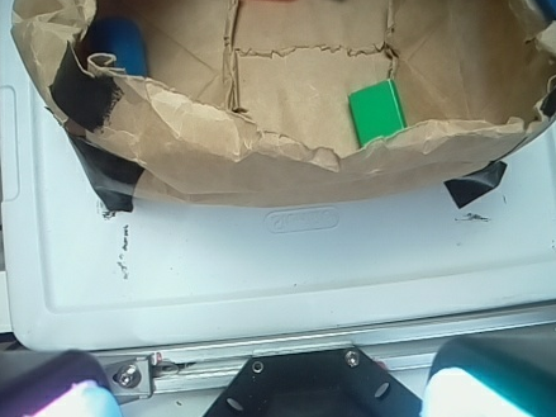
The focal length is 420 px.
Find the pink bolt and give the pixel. No pink bolt in view, so I can't say.
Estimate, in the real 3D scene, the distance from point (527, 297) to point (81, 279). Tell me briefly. Approximately 0.297 m.
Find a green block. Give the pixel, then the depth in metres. (380, 113), 0.267 m
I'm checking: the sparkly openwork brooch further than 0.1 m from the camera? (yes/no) I can't see the sparkly openwork brooch here.
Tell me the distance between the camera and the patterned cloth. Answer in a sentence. This image doesn't seem to have a patterned cloth in it.
